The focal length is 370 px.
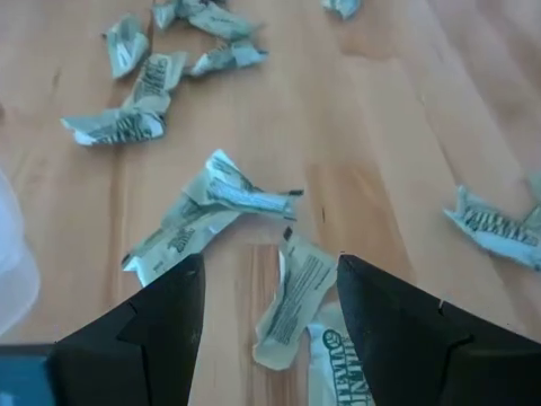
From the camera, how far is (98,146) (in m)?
0.191

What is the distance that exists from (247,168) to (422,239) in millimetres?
97

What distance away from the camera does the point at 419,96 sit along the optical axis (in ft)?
0.820

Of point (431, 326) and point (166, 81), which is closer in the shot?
point (431, 326)

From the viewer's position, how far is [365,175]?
0.683 ft

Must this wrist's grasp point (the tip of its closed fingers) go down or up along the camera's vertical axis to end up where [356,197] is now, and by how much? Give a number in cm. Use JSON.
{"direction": "up", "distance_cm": 2.3}

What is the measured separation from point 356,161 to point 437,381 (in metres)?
0.160

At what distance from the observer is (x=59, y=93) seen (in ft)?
0.677

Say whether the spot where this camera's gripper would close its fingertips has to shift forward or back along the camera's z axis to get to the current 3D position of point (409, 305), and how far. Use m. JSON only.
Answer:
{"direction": "back", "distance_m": 0.035}

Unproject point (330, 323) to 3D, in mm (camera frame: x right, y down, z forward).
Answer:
(26, 52, 161)

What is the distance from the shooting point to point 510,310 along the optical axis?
0.179 m

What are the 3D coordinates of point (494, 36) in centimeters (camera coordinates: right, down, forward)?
(17.4, -13.0, 30.0)

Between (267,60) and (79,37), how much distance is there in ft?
0.415

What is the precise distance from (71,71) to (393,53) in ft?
0.721

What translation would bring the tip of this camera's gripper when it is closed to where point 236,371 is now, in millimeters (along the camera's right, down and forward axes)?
(-15, 48, 36)

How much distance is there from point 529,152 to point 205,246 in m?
0.207

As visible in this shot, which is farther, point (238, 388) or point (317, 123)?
point (317, 123)

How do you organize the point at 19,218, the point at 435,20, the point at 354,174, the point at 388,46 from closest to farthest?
1. the point at 19,218
2. the point at 354,174
3. the point at 388,46
4. the point at 435,20

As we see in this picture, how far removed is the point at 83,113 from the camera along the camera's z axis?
0.201m

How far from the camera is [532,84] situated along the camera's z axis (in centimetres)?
27.4

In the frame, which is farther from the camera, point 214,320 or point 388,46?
point 388,46

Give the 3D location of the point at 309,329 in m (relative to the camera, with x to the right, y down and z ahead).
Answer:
(0.016, 0.055, 0.158)

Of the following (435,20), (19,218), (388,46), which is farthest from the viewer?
(435,20)

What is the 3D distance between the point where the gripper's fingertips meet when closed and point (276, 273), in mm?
62

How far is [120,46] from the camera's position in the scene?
0.226 metres

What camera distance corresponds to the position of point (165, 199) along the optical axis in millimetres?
181

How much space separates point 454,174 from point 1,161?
0.248m
